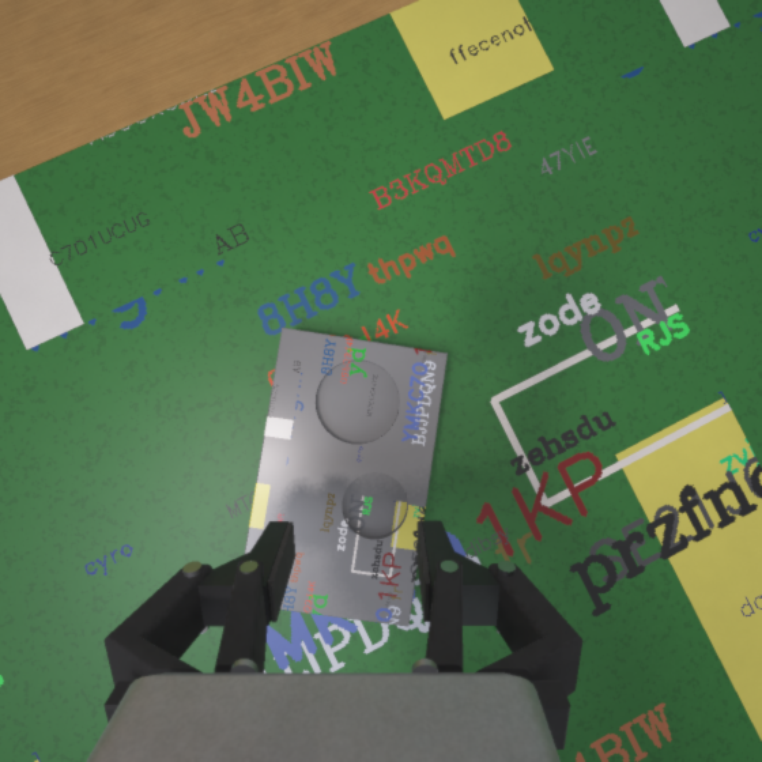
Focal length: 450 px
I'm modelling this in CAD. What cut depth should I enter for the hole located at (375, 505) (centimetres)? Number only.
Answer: 0.5
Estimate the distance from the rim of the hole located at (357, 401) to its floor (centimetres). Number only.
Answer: 0.4
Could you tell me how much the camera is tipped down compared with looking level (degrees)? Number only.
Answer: 86
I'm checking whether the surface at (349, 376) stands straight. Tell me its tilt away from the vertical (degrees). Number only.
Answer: 90
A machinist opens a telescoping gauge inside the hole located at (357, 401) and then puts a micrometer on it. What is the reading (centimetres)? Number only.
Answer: 3.8
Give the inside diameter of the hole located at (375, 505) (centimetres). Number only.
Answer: 2.9
